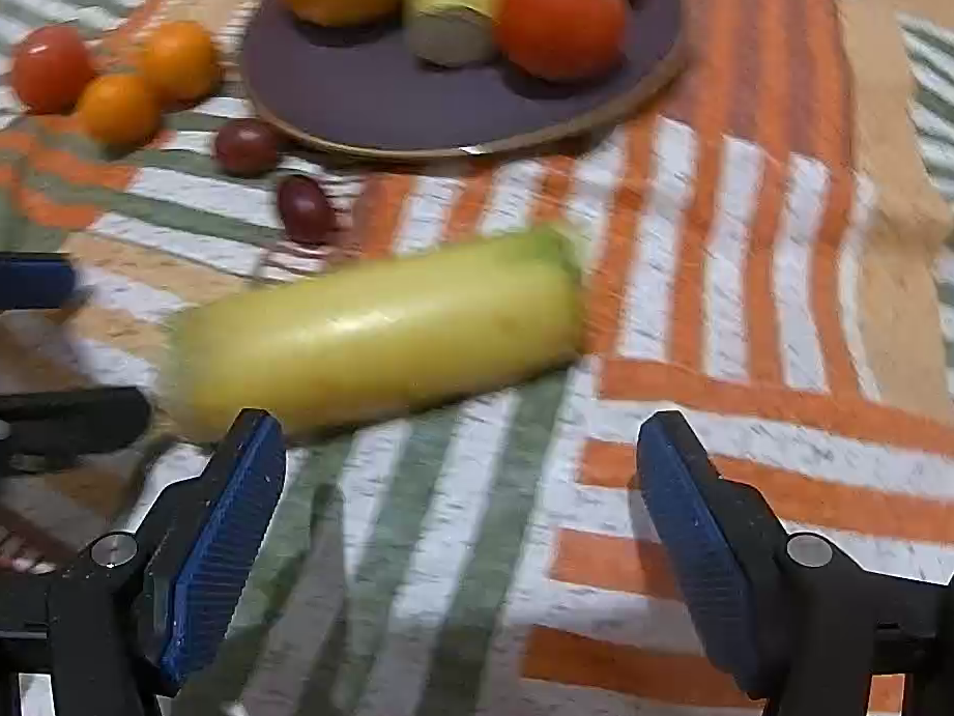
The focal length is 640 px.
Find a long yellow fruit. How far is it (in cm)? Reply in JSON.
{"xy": [371, 330], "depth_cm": 14.6}
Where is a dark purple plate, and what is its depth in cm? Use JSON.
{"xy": [371, 96], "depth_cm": 24.3}
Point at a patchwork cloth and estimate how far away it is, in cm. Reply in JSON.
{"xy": [786, 200], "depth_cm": 19.1}
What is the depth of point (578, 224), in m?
0.20
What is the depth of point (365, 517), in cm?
14.5
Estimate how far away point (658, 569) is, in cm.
13.0
